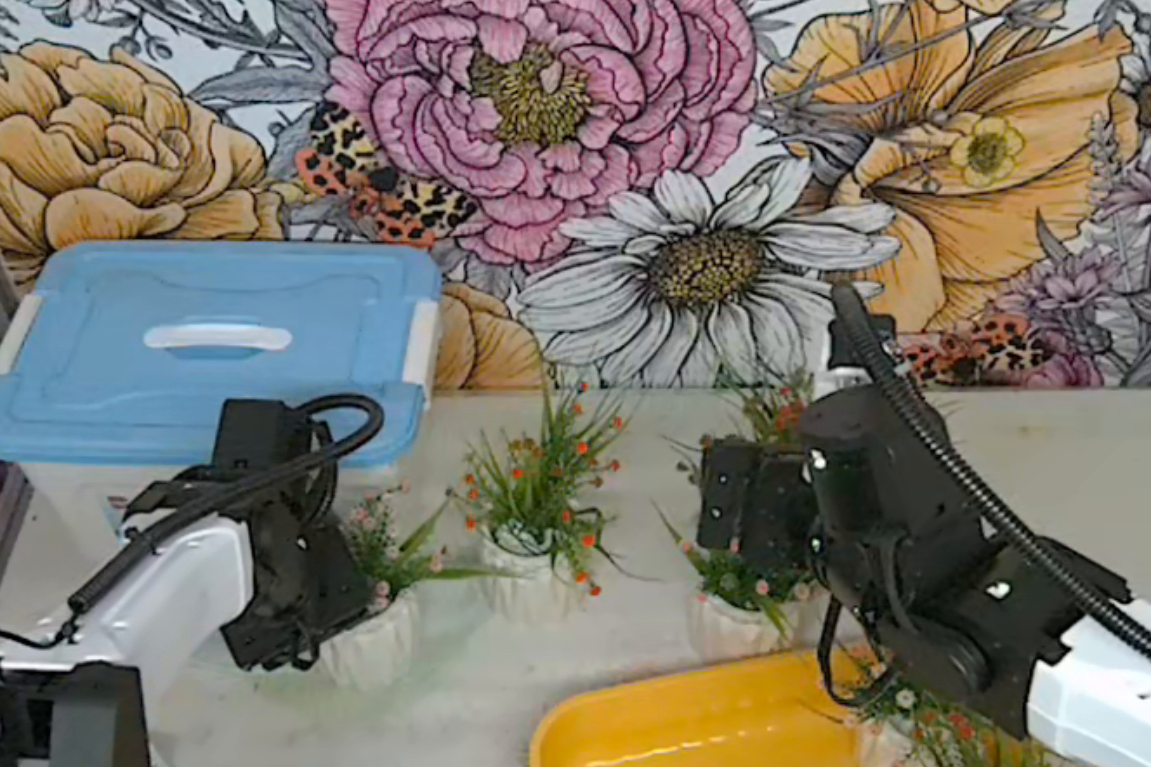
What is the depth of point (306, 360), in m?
1.02
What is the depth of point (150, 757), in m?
0.55
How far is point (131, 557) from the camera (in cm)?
63.9
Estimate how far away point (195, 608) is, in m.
0.65
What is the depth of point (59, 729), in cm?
52.2
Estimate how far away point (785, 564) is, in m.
0.75
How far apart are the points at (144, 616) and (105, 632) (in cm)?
3.2
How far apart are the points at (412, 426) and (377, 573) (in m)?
0.11
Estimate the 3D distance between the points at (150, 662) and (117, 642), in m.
0.03
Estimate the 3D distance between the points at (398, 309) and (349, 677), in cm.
29.7
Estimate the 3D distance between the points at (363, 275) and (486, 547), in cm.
25.4
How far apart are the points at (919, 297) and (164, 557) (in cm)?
77.0
